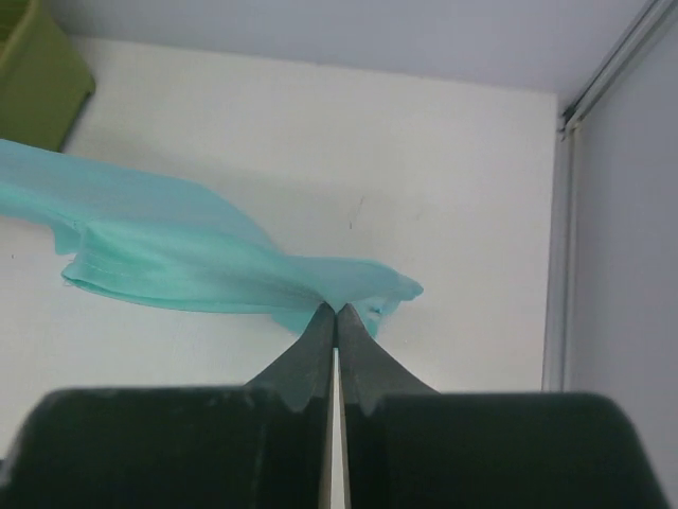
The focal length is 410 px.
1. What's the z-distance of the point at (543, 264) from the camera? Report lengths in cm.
58.8 centimetres
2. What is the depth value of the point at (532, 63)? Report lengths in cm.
64.4 centimetres
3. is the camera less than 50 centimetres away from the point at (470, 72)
No
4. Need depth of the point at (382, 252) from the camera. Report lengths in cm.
60.3 centimetres
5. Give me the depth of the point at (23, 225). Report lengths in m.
0.649 metres
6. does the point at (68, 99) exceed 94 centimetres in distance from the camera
No
